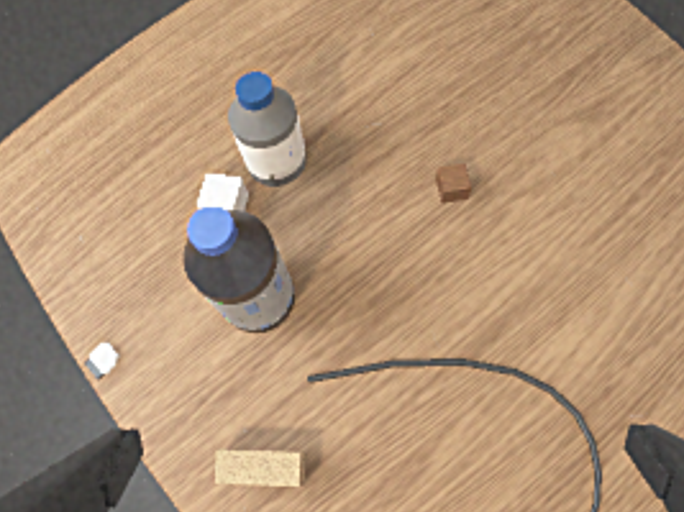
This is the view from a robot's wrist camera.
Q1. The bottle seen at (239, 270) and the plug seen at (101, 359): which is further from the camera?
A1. The plug

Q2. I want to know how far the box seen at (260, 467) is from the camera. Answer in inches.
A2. 18 in

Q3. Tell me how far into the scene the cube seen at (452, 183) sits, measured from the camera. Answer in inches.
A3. 21 in

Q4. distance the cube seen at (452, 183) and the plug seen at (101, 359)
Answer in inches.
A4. 14 in

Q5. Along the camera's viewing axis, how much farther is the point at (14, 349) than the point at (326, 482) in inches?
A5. 28 in

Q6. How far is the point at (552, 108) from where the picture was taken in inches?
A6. 23 in

